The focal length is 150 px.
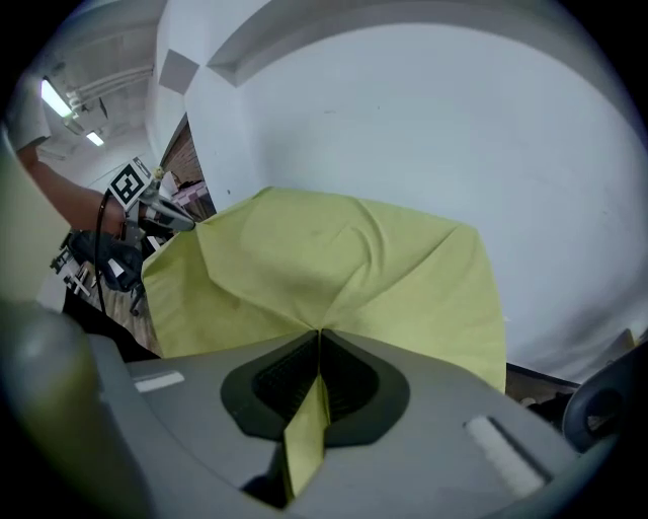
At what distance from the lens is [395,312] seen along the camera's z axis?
183 millimetres

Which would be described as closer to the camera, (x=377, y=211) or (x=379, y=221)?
(x=379, y=221)

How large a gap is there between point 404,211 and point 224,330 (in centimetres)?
49.0

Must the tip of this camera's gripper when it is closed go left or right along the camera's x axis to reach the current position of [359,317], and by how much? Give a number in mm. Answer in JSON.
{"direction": "right", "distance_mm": 53}

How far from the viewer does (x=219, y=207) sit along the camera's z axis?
0.963 metres

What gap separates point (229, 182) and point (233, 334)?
87.6cm

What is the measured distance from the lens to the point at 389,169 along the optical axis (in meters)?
0.434

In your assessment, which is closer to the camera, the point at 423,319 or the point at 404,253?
the point at 423,319

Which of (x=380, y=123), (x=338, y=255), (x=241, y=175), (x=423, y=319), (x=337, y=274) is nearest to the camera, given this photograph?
(x=423, y=319)

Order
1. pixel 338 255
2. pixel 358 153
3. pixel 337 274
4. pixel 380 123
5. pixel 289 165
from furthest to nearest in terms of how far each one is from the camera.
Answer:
pixel 289 165 → pixel 358 153 → pixel 380 123 → pixel 338 255 → pixel 337 274

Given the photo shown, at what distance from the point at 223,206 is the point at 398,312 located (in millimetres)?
1146

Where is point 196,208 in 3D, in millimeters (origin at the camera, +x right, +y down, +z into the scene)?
(-1399, -530, 1356)

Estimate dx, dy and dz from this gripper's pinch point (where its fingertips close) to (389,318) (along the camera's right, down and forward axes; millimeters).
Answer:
(90, 26, 71)

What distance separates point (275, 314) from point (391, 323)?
0.501 ft

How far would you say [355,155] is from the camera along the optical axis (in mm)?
468

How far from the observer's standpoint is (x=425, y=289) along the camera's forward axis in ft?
0.666

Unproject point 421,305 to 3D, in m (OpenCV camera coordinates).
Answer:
(0.135, 0.068, 0.184)

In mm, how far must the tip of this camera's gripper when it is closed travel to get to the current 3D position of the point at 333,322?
85

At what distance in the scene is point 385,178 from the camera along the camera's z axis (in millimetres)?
459

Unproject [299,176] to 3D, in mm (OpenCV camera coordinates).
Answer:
(-116, -373, 663)

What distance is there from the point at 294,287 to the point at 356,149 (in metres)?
0.493

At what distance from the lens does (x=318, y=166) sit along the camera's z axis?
57.7cm

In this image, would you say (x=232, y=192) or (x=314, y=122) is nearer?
(x=314, y=122)

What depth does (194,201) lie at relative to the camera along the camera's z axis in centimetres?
120.4

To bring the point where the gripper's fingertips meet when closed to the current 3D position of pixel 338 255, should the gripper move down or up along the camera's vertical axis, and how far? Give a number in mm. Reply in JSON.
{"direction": "up", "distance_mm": 54}

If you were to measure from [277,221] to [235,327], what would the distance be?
29.1cm

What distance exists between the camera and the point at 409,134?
0.335 metres
